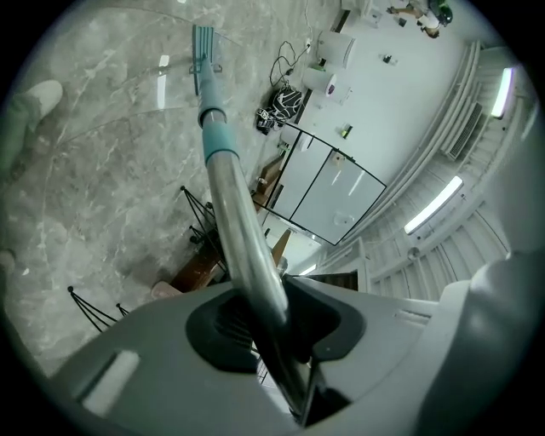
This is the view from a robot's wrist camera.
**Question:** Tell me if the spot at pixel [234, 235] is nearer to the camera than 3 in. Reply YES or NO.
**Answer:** NO.

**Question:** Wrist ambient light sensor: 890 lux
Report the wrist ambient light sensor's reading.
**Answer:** 890 lux

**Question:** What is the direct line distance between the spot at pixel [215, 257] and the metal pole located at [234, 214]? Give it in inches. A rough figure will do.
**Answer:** ~62 in.

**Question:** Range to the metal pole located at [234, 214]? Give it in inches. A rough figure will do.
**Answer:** ~4 in.

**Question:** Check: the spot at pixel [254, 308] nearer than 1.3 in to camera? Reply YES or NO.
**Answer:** NO.

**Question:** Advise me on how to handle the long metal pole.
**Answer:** Grip it firmly and keep it steady.

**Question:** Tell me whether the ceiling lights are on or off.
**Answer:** The ceiling lights are on.

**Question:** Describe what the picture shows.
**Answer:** A fisheye view of a room with a marbled grey floor and a shiny metal pole with a teal, pronged tip extending from a grey device.

